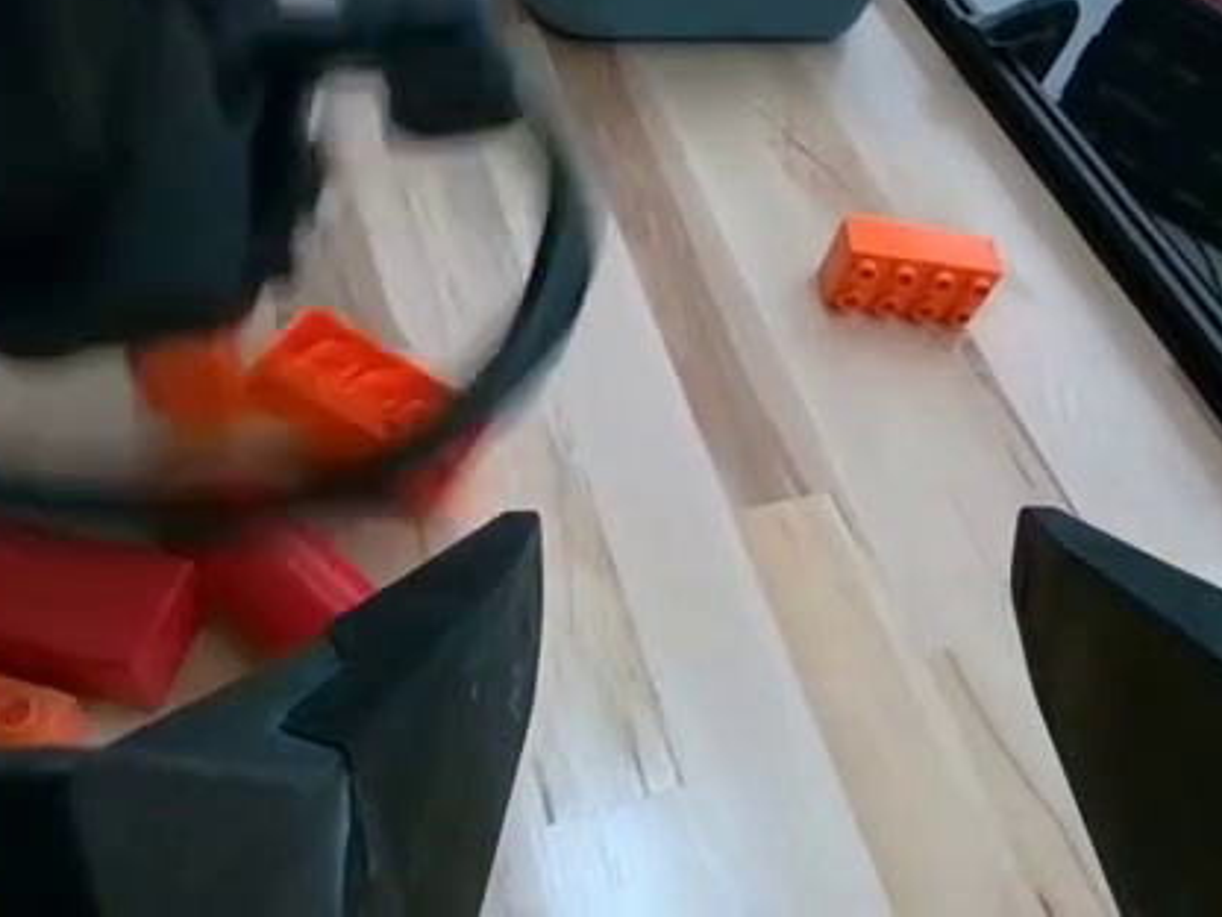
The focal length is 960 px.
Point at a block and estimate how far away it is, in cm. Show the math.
Pixel: (60, 609)
Edge pixels: (21, 677), (50, 533)
Apparent span = √((50 - 21)² + (677 - 533)²) = 147 px
Actual span ≈ 3.4 cm
Distance from the camera = focal length × actual span / apparent span = 960 × 3.4 / 147 = 22.2 cm
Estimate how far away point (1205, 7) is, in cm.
168.6
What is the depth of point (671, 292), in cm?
37.0
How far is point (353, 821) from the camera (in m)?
0.062
